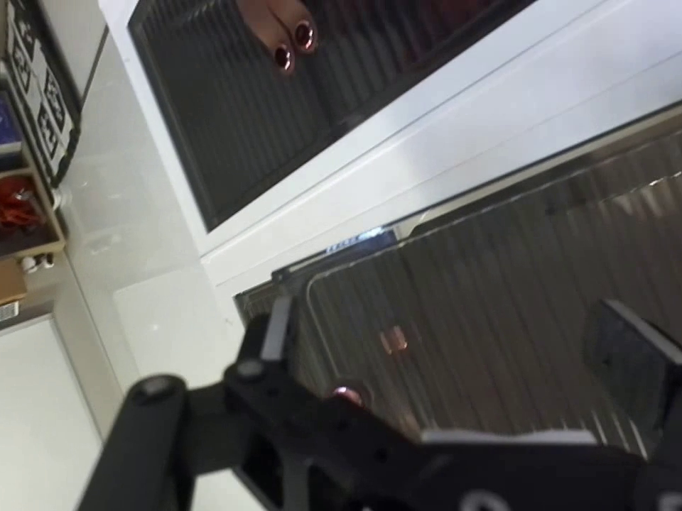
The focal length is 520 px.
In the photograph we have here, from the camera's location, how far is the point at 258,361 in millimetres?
118

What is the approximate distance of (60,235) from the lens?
2062 millimetres

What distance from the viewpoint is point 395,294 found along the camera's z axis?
32.9cm

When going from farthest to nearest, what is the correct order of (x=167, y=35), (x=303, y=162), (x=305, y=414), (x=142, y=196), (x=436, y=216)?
(x=142, y=196) > (x=167, y=35) > (x=303, y=162) > (x=436, y=216) > (x=305, y=414)

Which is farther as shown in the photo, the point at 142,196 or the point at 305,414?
the point at 142,196

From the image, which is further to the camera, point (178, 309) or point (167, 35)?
point (178, 309)

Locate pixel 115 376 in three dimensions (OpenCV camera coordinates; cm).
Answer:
(-96.1, 51.7, 222.2)

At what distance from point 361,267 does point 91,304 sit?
206.9 cm

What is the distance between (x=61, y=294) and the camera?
2.190 meters

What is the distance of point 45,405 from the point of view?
6.858 ft

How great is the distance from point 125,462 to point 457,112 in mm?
215

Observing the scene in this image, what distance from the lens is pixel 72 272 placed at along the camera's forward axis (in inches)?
87.36

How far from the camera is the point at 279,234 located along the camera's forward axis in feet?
1.276

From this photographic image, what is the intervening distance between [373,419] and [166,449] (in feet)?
0.119

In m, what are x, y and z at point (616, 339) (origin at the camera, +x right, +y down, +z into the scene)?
(0.076, 0.023, 0.143)

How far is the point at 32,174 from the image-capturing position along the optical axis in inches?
82.07

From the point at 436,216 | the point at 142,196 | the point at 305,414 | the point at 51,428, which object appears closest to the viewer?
the point at 305,414

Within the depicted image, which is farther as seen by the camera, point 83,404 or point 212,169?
point 83,404

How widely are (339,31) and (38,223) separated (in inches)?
84.14

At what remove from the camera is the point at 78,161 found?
1.740 meters

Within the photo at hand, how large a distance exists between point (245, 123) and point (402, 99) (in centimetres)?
15.7

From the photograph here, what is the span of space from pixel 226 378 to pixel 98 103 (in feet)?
5.160

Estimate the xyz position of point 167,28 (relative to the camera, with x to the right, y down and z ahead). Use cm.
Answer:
(-14.7, -19.2, 44.0)
